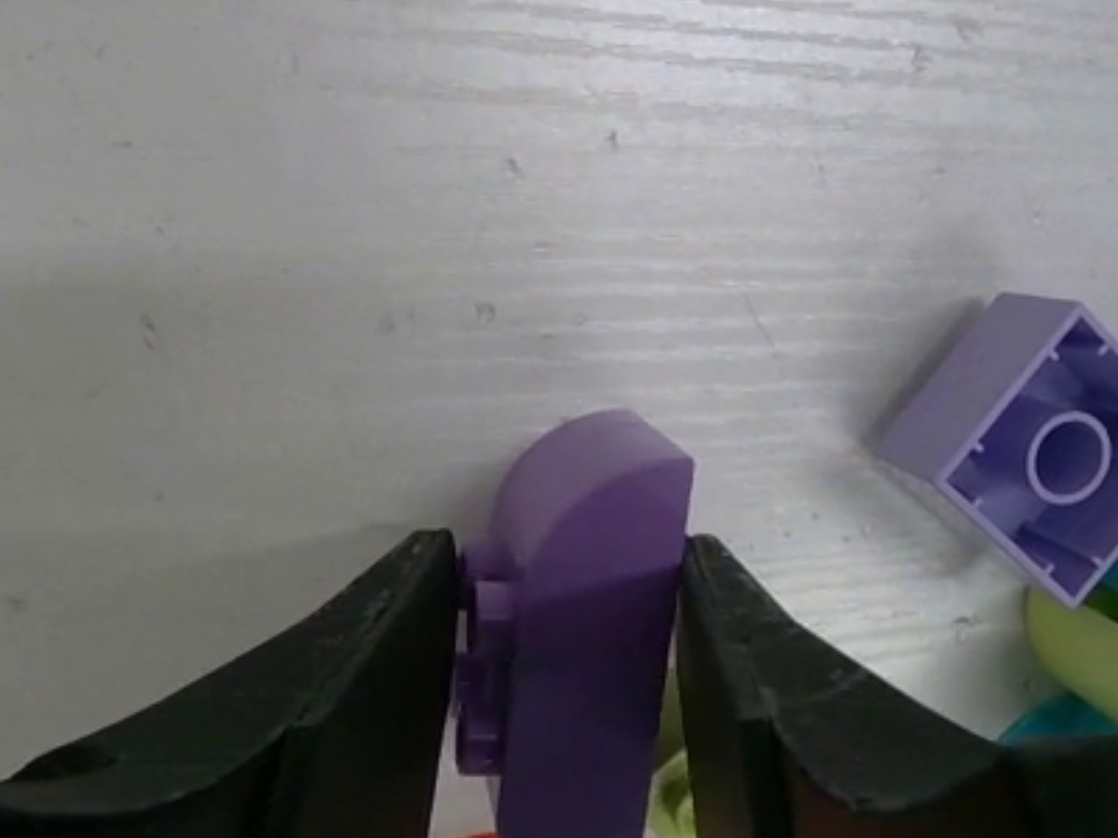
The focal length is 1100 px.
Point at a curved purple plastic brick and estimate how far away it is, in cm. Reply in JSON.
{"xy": [582, 548], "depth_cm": 12.9}
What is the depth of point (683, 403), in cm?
16.0
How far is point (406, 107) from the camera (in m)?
0.143
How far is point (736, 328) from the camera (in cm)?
15.9
